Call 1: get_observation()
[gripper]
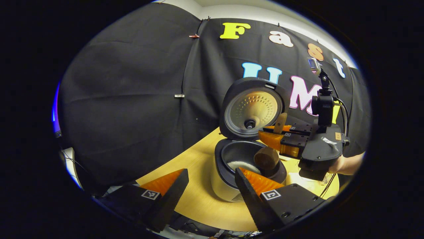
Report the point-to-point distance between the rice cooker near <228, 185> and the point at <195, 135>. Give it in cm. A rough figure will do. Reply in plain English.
roughly 86 centimeters
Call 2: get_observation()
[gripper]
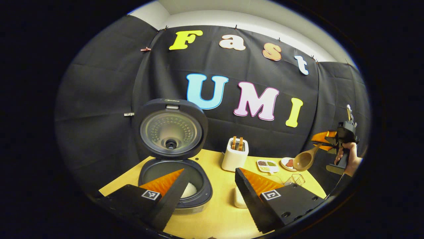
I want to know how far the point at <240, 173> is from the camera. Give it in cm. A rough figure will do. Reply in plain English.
Looks like 12 centimeters.
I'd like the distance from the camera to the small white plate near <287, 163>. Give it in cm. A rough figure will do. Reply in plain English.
Somewhere near 59 centimeters.
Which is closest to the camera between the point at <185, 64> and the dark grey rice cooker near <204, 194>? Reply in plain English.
The dark grey rice cooker near <204, 194> is nearer the lens.
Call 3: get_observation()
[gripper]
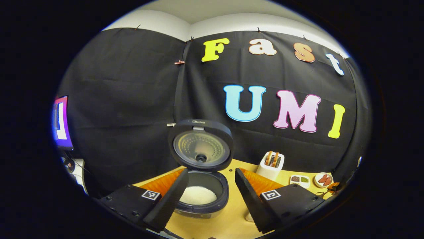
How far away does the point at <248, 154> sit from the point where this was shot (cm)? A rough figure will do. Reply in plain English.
That's 77 centimeters.
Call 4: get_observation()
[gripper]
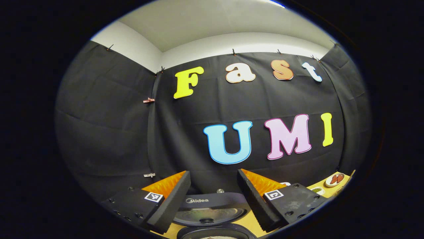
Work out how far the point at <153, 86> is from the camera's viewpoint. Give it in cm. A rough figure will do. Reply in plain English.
94 centimeters or so.
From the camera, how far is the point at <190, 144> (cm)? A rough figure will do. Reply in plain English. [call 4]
I'd say 72 centimeters.
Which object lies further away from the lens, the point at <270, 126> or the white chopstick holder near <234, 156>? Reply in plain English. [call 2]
I think the point at <270, 126>.
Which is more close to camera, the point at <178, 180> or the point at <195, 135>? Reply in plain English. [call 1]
It's the point at <178, 180>.
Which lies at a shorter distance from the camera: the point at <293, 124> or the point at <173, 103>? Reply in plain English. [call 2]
The point at <173, 103>, by the look of it.
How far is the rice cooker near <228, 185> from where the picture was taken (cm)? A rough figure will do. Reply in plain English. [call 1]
About 19 centimeters.
